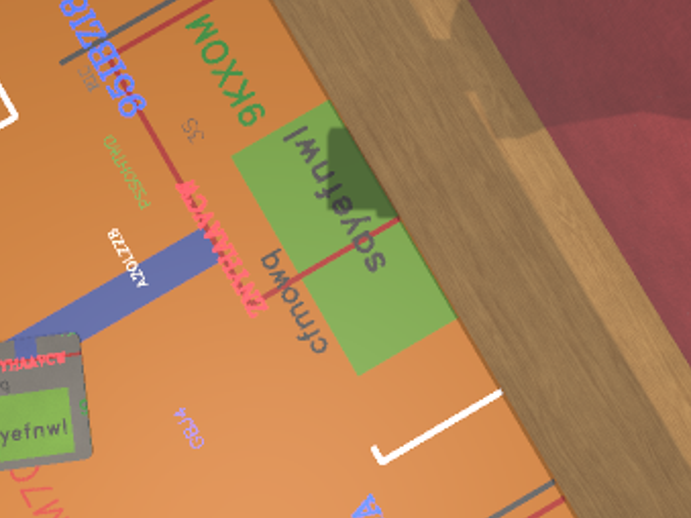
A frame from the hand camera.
Q1. Which is farther out, the point at (x=288, y=260) or the point at (x=486, y=353)? Answer in a sentence.
A1. For the point at (x=288, y=260) versus the point at (x=486, y=353), the deeper object is the point at (x=486, y=353).

Q2. How far does the camera sit from the point at (x=390, y=459) (meters)? A rough figure will do. Answer in a sentence.
A2. The z-distance from the camera to the point at (x=390, y=459) is 0.26 meters.

Q3. the depth at the point at (x=84, y=300) (meters)? A rough figure will do. Answer in a sentence.
A3. The z-distance from the camera to the point at (x=84, y=300) is 0.27 meters.

Q4. Can you measure the point at (x=288, y=260) to the point at (x=390, y=459) (meters)? A rough figure will do. Answer in a sentence.
A4. Measured in 3D, the distance from the point at (x=288, y=260) to the point at (x=390, y=459) is 0.10 meters.

